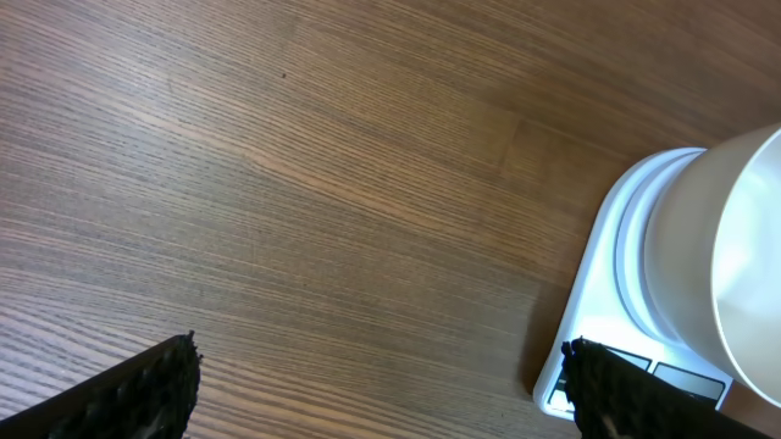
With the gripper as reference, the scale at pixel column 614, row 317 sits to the right.
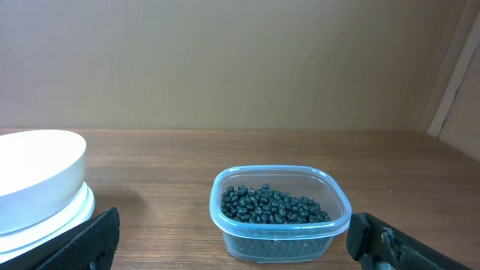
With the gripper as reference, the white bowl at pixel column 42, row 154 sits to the left.
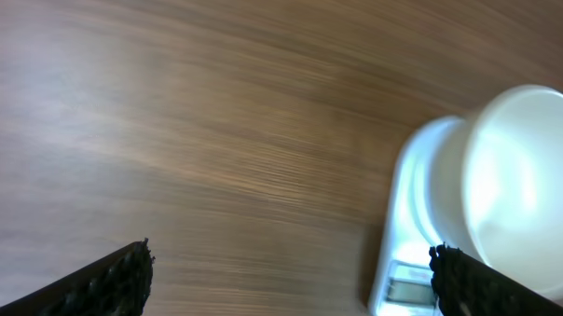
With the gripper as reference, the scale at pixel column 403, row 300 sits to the right.
